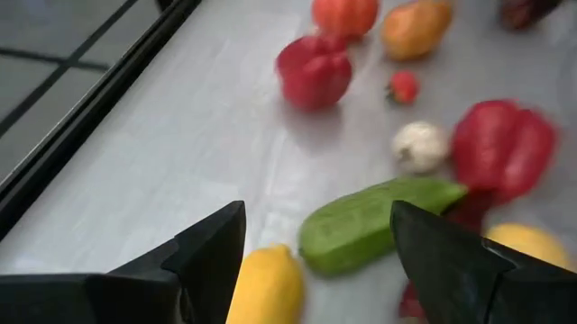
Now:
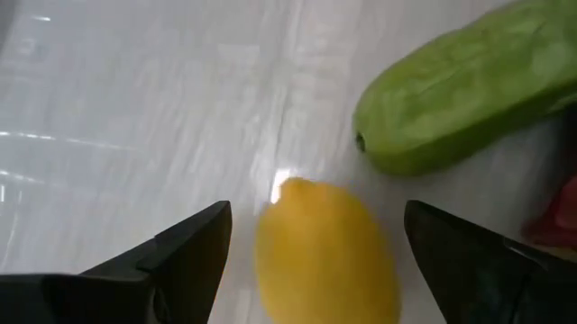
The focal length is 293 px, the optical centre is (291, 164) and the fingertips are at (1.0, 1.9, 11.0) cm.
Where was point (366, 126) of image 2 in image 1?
[305, 240]
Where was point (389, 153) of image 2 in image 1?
[316, 255]
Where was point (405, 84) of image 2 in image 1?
[321, 218]
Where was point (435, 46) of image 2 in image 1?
[339, 201]
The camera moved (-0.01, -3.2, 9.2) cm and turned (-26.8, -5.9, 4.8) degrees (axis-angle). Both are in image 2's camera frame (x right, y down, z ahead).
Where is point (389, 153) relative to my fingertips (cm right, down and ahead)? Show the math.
In image 1: (316, 255)
Lens distortion: small
Without the rotation = (316, 255) rotated by (26.8, 5.9, -4.8) degrees = (348, 111)
Shift in y = 111 - 153 = -42 px
Pixels from centre = 111 - 164 = -53 px
Depth = (focal length * move down - pixels from centre * move ahead) / shift = (293 * (-3.2) - (-53) * 9.2) / (-42) = (-937.6 - (-487.6)) / (-42) = -450 / (-42) = 10.7 cm
Right of the camera = (x - centre x) * depth / focal length = (389 - 291) * 10.7 / 293 = 3.6 cm
Down from the camera = (y - centre y) * depth / focal length = (153 - 164) * 10.7 / 293 = -0.4 cm
Offset = (right, down, depth) - fingertips = (3.6, -0.4, 10.7) - (1.0, 1.9, 11.0) = (2.6, -2.3, -0.3) cm
Would the fingertips close on that exact spot? no
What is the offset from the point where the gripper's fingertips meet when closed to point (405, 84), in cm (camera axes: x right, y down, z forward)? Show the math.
In image 1: (321, 218)
Lens distortion: small
Without the rotation = (321, 218) rotated by (26.8, 5.9, -4.8) degrees = (352, 74)
Shift in x = 352 - 405 = -53 px
Pixels from centre = 352 - 291 = 61 px
Depth = (focal length * move right - pixels from centre * move ahead) / shift = (293 * (-0.01) - 61 * 9.2) / (-53) = (-2.93 - 561.2) / (-53) = -564.13 / (-53) = 10.6 cm
Right of the camera = (x - centre x) * depth / focal length = (405 - 291) * 10.6 / 293 = 4.1 cm
Down from the camera = (y - centre y) * depth / focal length = (84 - 164) * 10.6 / 293 = -2.9 cm
Offset = (right, down, depth) - fingertips = (4.1, -2.9, 10.6) - (1.0, 1.9, 11.0) = (3.1, -4.8, -0.4) cm
Would the fingertips close on that exact spot? no
